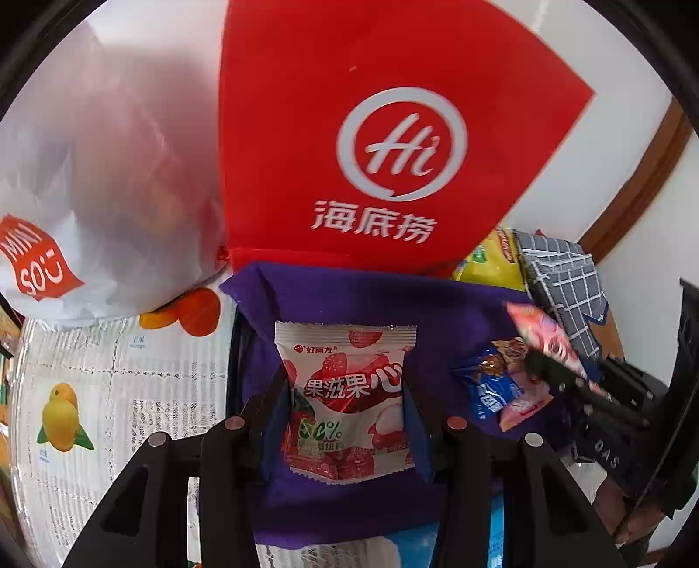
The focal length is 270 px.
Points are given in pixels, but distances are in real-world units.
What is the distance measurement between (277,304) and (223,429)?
161mm

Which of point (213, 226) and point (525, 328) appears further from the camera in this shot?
point (213, 226)

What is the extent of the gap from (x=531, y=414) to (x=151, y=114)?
0.425 m

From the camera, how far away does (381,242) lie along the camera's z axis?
215 millimetres

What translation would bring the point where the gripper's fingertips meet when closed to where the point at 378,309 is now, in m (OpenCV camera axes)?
(0.032, -0.029, 0.121)

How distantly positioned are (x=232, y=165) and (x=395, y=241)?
0.138 meters

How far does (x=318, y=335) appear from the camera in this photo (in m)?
0.114

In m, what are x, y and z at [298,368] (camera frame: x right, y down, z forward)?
(-0.019, 0.027, 0.108)

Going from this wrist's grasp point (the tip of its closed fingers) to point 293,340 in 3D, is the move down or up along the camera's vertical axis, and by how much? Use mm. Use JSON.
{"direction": "up", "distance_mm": 19}

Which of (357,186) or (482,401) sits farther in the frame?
(482,401)

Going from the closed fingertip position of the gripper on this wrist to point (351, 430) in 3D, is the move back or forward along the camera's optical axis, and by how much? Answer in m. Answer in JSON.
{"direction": "back", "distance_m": 0.029}

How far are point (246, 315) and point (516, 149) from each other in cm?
23.3

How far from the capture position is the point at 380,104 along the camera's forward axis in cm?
11.7

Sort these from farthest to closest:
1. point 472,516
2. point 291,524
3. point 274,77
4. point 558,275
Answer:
1. point 558,275
2. point 291,524
3. point 274,77
4. point 472,516

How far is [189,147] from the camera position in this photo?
17.6 cm

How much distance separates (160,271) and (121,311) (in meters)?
0.057

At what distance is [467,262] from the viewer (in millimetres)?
276

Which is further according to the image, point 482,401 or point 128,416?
point 482,401

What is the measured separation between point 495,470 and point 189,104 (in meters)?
0.307

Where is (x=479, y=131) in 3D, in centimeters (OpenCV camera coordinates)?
(8.5, -10.9, 12.9)

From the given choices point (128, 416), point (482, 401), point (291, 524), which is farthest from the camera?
point (482, 401)

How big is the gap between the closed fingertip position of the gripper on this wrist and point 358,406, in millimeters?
29

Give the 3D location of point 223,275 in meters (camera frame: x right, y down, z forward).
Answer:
(-0.119, -0.027, 0.244)

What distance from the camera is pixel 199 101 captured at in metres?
0.158

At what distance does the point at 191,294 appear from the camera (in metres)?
0.222

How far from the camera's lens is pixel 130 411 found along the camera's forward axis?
0.149m

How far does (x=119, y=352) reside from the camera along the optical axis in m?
0.169
